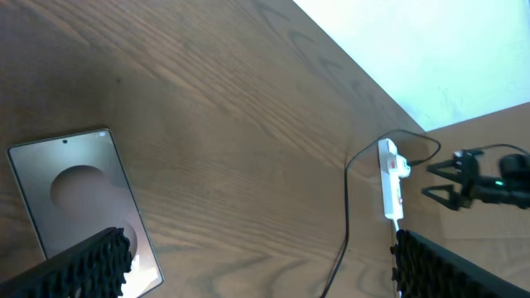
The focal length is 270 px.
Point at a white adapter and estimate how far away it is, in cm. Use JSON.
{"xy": [394, 169], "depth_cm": 65.6}
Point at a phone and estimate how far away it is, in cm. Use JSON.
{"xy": [76, 193], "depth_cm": 23.9}
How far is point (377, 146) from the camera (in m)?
0.717
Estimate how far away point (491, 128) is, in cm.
92.6
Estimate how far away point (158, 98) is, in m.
0.316
